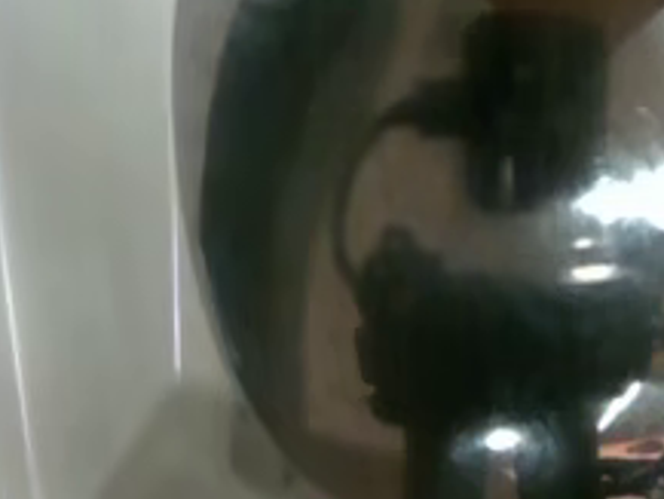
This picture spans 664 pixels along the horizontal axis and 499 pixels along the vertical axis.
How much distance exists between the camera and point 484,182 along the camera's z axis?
7.7 cm

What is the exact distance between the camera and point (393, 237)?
8.0 cm

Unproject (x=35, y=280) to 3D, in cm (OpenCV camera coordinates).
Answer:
(-6.4, 0.7, 23.1)

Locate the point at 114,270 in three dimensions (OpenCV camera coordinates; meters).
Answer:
(-0.050, 0.005, 0.248)

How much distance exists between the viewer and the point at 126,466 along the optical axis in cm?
28.8

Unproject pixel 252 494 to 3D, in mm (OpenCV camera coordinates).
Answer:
(-21, 69, 287)

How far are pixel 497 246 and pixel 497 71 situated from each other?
0.045 ft

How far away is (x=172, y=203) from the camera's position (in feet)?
0.838

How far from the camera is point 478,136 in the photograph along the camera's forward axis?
77 mm

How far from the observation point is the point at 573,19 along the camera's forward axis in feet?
0.246

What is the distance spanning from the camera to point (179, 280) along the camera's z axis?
271mm

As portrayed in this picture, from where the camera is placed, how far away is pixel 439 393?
8.1 centimetres

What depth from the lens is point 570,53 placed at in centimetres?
7.5
